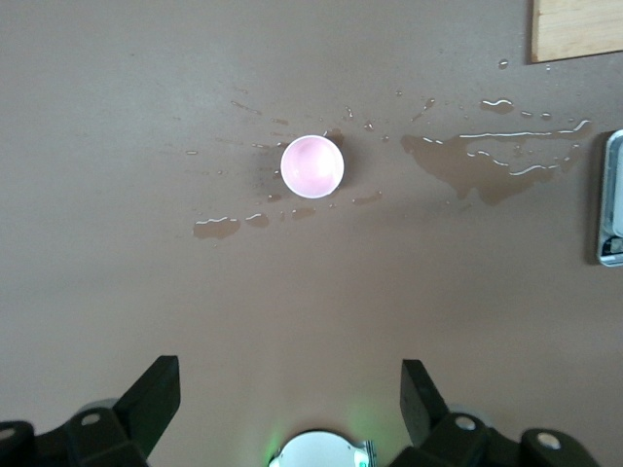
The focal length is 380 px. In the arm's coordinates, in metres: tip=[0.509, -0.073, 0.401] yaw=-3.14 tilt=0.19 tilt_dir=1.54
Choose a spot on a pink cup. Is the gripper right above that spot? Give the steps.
Pink cup: pixel (312, 161)
Going straight down, the gripper lands at: (309, 203)
Gap right in the picture ≈ 0.007 m
Gap up in the picture ≈ 0.065 m
Picture right, in the arm's axes = (cos(yaw), sin(yaw)) = (cos(-3.14), sin(-3.14)) = (-1.000, -0.002)
Picture up, in the arm's axes = (-sin(yaw), cos(yaw)) = (0.002, -1.000)
Move = gap right × picture right + gap up × picture up = 0.007 × (-1.000, -0.002) + 0.065 × (0.002, -1.000) = (-0.007, -0.065) m
New position = tip + move = (0.509, -0.073) + (-0.007, -0.065) = (0.502, -0.138) m
Distance to move = √((-0.007)² + (-0.065)²) = 0.065 m
Lined up (within 0.02 m)? 0.065 ≥ 0.02, so no
